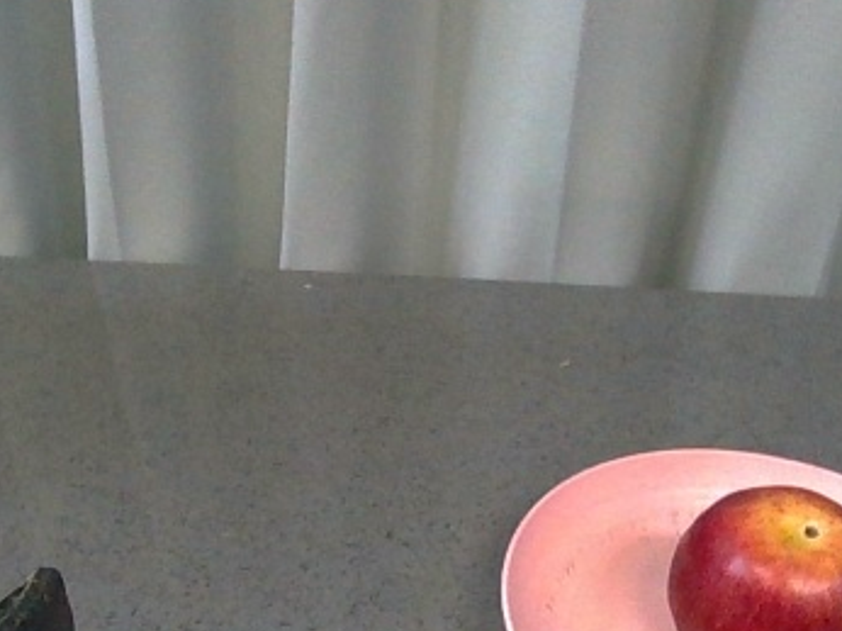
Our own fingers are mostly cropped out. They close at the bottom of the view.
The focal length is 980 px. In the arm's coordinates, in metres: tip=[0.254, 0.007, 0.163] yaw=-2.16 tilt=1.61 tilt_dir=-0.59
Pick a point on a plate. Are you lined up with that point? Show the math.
Plate: pixel (577, 561)
Going straight down, the gripper lands: below the image
Gap right in the image ≈ 0.096 m
Gap up in the image ≈ 0.285 m
Image right, in the arm's axes = (cos(yaw), sin(yaw)) = (cos(-2.16), sin(-2.16)) = (-0.556, -0.831)
Image up, in the arm's axes = (-sin(yaw), cos(yaw)) = (0.831, -0.556)
Move = gap right · image right + gap up · image up = 0.096 · (-0.556, -0.831) + 0.285 · (0.831, -0.556) = (0.183, -0.238) m
New position = tip + move = (0.254, 0.007) + (0.183, -0.238) = (0.437, -0.231) m
Length of the move = √(0.183² + (-0.238)²) = 0.300 m
Lined up (within 0.02 m)? 0.300 ≥ 0.02, so no
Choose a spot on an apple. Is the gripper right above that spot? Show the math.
Apple: pixel (772, 564)
Going straight down, the gripper lands: below the image
Gap right in the image ≈ 0.145 m
Gap up in the image ≈ 0.208 m
Image right, in the arm's axes = (cos(yaw), sin(yaw)) = (cos(-2.16), sin(-2.16)) = (-0.556, -0.831)
Image up, in the arm's axes = (-sin(yaw), cos(yaw)) = (0.831, -0.556)
Move = gap right · image right + gap up · image up = 0.145 · (-0.556, -0.831) + 0.208 · (0.831, -0.556) = (0.092, -0.236) m
New position = tip + move = (0.254, 0.007) + (0.092, -0.236) = (0.346, -0.229) m
Length of the move = √(0.092² + (-0.236)²) = 0.253 m
Lined up (within 0.02 m)? 0.253 ≥ 0.02, so no
